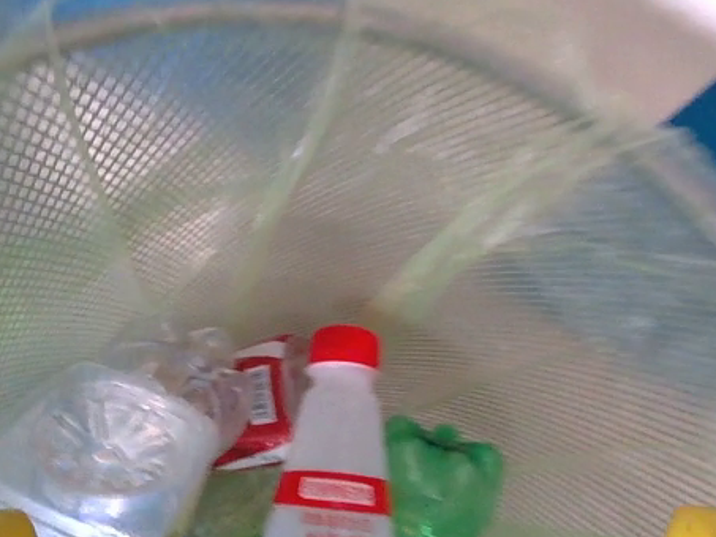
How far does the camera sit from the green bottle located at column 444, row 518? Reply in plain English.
The distance between the lens and the green bottle located at column 444, row 518 is 0.255 m.
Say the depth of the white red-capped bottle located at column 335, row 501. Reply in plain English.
Looking through the camera, the white red-capped bottle located at column 335, row 501 is about 0.214 m away.
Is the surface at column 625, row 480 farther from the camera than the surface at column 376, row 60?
Yes.
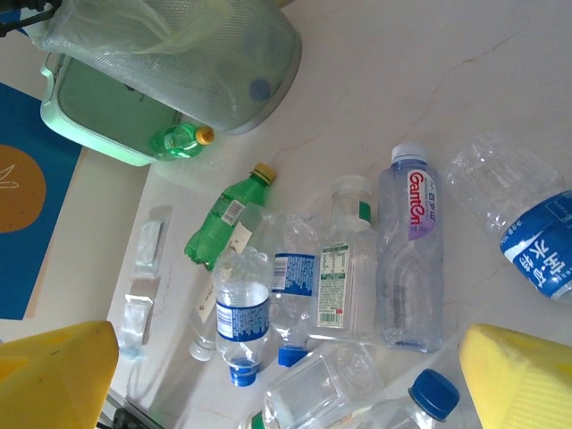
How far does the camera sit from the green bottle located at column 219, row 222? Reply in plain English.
The distance between the lens and the green bottle located at column 219, row 222 is 0.453 m.
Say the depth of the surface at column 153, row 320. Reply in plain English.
Looking through the camera, the surface at column 153, row 320 is about 0.593 m away.
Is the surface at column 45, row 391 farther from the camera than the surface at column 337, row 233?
No.
